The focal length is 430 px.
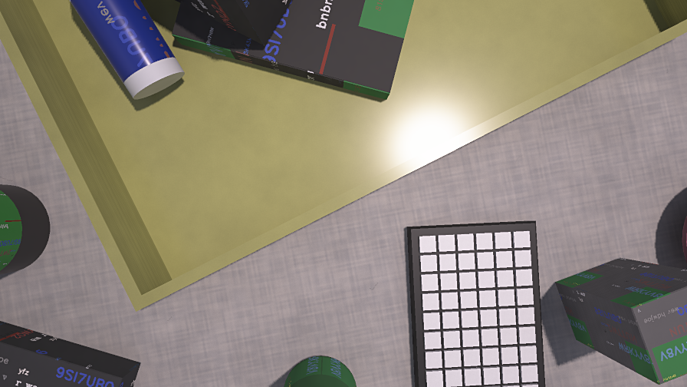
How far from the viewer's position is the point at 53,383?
0.393 metres

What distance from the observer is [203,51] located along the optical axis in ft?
1.456

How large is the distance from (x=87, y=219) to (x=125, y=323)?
0.365ft

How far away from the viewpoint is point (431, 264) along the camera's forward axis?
43.1 centimetres

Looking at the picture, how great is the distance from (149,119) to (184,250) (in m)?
0.138

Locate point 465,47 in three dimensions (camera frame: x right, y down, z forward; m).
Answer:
(0.127, -0.152, 0.453)

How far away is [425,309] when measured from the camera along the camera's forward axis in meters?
0.429

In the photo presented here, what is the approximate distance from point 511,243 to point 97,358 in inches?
16.52

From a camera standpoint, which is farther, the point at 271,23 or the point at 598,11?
the point at 598,11

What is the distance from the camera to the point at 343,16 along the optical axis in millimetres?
424

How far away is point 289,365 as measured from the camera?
440 mm

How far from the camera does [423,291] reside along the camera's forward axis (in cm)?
43.3

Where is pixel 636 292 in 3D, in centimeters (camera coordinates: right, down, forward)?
(24.3, 8.2, 36.0)

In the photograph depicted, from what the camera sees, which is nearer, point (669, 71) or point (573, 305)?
point (573, 305)

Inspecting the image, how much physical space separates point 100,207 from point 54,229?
111 millimetres

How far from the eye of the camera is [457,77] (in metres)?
0.451
